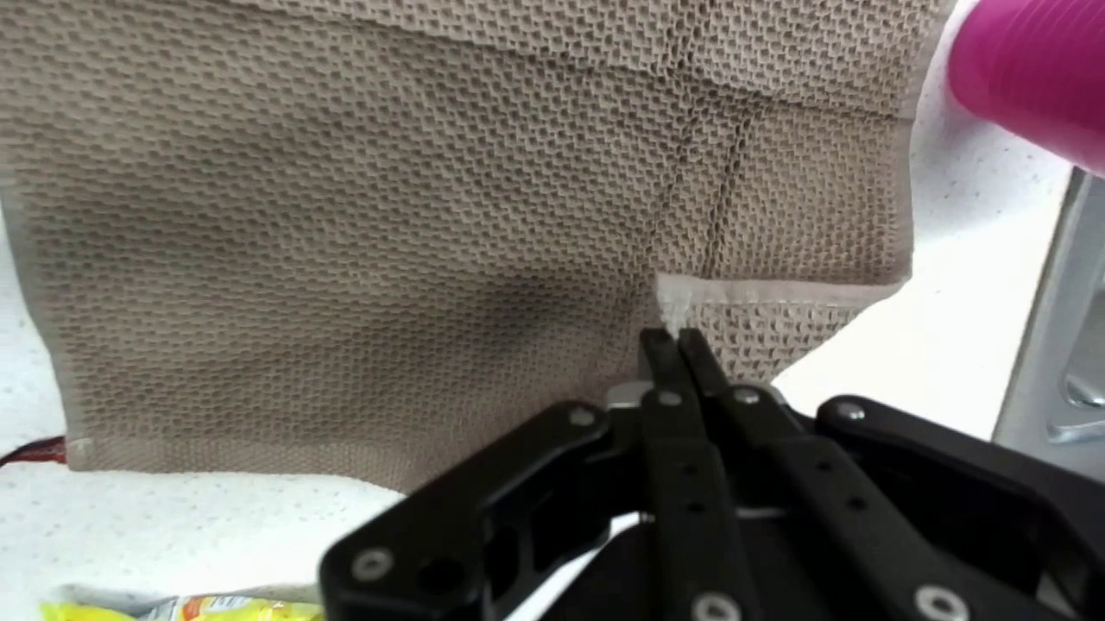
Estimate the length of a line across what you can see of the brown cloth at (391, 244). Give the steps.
True size ≈ 36.5 cm
Edges: (13, 244), (911, 244)
Size in pixels = 911 - 13 = 898 px
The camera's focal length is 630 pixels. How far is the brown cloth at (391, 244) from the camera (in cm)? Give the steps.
Distance from the camera = focal length * true size / size in pixels = 630 * 36.5 / 898 = 25.6 cm
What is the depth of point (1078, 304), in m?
0.352
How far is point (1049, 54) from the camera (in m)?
0.220
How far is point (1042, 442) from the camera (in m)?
0.410
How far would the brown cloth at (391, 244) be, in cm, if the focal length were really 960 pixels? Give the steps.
Distance from the camera = focal length * true size / size in pixels = 960 * 36.5 / 898 = 39.0 cm
